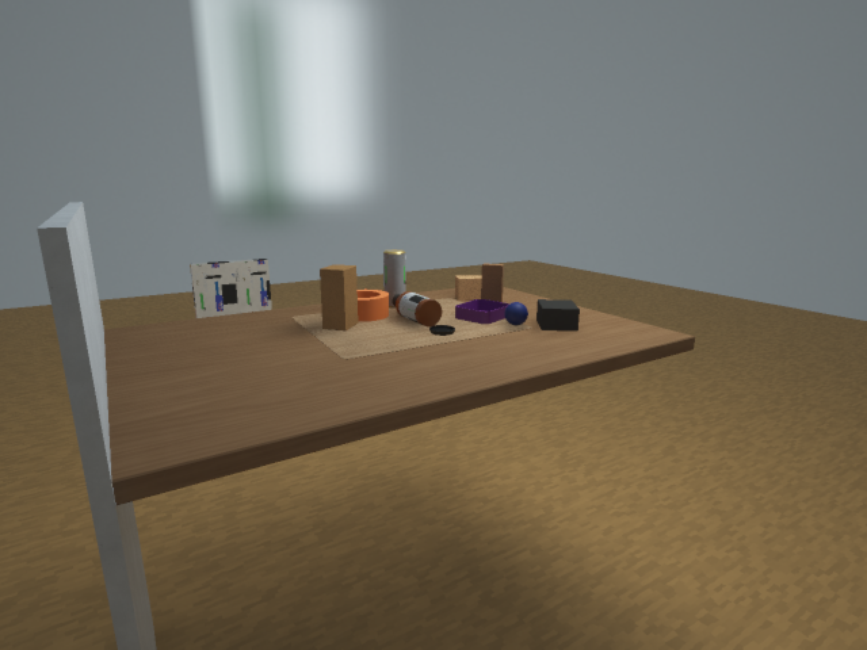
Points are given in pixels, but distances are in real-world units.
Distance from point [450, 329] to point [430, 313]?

2.2 inches

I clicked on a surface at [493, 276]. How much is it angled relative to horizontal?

90 degrees

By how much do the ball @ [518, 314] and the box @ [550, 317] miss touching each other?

1.0 inches

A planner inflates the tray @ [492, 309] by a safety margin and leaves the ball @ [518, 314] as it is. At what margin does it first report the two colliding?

0.9 inches

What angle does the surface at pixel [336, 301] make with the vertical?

0 degrees

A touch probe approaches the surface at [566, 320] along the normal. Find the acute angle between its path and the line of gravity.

90 degrees

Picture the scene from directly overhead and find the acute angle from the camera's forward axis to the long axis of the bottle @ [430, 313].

32 degrees

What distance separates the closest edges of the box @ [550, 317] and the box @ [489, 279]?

4.3 inches

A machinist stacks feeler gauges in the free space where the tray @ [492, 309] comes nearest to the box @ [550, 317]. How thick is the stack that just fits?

2.4 inches

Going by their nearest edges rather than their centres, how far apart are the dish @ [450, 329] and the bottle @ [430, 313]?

0.9 inches

